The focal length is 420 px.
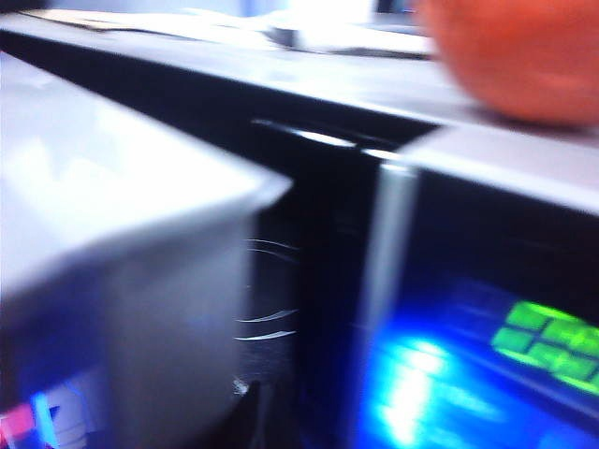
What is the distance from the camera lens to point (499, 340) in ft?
0.28

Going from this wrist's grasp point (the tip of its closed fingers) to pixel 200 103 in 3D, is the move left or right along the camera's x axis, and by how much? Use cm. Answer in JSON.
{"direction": "left", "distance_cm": 2.9}

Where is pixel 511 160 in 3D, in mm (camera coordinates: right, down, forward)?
(40, -12, 83)

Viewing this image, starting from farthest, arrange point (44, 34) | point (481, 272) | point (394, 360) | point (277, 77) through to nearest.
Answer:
point (44, 34), point (277, 77), point (394, 360), point (481, 272)

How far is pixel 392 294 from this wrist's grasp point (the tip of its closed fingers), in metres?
0.04

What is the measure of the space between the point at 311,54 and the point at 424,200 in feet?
0.49

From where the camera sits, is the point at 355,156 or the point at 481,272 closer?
the point at 481,272

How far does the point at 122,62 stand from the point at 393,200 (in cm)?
13.5

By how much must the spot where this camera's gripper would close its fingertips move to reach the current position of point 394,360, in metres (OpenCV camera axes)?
(0.031, -0.003, 0.009)

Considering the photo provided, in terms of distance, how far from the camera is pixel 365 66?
7.45 inches

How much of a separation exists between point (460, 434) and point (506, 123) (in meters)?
0.08

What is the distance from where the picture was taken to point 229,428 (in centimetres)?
8.0

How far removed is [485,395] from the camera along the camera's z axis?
0.303ft

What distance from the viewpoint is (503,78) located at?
0.300 ft

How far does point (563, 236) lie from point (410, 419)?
6.1 cm

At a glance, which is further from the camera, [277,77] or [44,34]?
[44,34]

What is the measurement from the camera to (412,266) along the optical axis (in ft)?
0.30

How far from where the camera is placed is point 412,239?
9.1 cm

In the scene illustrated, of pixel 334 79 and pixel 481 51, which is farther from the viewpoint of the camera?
pixel 334 79

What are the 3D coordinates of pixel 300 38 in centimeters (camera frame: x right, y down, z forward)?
(-0.2, -9.4, 21.8)

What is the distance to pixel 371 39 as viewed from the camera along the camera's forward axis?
0.22 metres

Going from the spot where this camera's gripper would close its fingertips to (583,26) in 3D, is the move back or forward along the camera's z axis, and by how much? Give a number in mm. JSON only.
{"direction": "back", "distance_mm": 21}

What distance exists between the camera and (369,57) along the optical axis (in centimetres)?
22.4

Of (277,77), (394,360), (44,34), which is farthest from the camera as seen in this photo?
(44,34)

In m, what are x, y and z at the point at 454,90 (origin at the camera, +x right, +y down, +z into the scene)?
(0.052, -0.046, 0.149)

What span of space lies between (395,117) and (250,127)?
5.3cm
